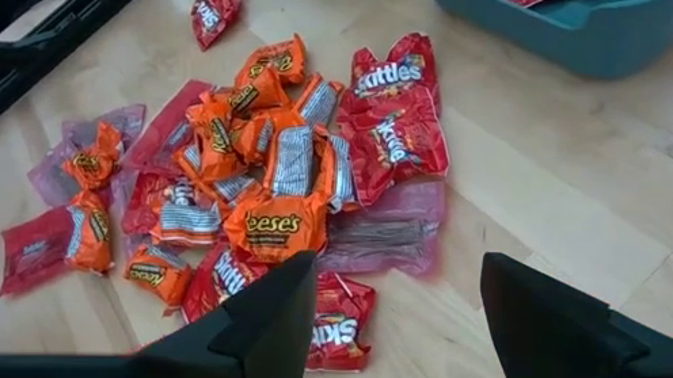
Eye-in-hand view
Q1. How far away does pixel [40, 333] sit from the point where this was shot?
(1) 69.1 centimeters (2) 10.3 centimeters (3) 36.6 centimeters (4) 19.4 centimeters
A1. 3

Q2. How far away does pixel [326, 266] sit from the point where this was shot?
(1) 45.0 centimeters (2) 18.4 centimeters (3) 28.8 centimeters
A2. 3

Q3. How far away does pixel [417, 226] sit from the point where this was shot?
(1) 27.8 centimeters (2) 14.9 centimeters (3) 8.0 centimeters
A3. 1

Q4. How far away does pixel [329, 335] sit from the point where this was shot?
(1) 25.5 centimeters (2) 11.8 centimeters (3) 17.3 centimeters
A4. 1

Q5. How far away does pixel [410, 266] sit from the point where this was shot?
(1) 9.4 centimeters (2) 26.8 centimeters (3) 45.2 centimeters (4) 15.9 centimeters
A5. 2

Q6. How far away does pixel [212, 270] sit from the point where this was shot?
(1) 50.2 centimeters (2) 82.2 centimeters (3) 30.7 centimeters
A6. 3

